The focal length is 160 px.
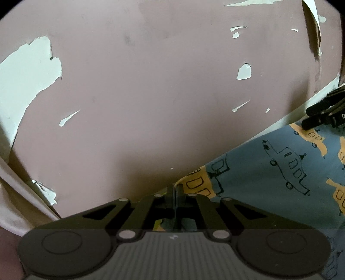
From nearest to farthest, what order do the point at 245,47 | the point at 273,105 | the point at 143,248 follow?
the point at 143,248
the point at 245,47
the point at 273,105

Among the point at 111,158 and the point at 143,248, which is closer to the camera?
the point at 143,248

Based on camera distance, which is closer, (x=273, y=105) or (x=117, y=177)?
(x=117, y=177)

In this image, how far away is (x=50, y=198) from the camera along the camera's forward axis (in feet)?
0.608

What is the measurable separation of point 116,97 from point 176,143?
105mm

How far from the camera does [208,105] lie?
207 mm

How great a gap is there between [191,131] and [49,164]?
0.676 ft

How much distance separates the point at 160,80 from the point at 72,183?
0.189m

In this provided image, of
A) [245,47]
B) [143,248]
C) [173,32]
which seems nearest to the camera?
[143,248]

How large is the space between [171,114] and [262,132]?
19.8 cm

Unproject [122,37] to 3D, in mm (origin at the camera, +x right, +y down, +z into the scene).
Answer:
(-51, -109, 122)

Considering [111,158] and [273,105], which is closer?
[111,158]

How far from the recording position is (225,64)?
0.177 m

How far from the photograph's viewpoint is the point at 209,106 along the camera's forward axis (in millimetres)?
208

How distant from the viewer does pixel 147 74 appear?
156 mm

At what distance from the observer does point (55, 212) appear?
0.637 feet

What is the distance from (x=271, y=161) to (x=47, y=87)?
0.285 m

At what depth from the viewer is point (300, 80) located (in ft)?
0.793

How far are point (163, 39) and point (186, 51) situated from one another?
2.9cm

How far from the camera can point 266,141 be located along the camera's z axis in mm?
213

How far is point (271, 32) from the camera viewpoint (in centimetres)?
16.0

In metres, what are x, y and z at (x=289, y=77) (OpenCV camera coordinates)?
(0.220, -0.137, 0.225)

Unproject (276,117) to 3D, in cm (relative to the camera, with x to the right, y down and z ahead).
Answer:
(20.9, -6.4, 27.5)
